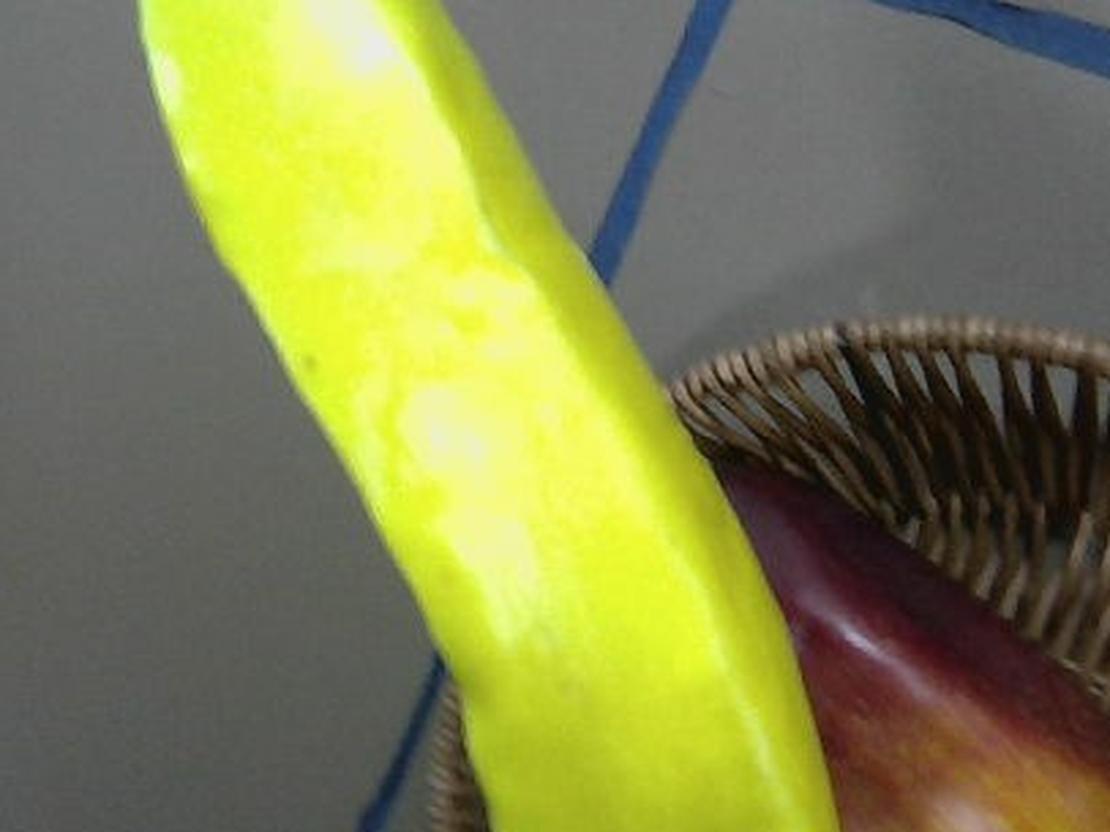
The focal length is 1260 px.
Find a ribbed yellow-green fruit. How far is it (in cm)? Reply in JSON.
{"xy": [557, 527], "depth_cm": 12.9}
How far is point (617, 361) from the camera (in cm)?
13.4
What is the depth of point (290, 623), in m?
0.370
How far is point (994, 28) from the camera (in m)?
0.286
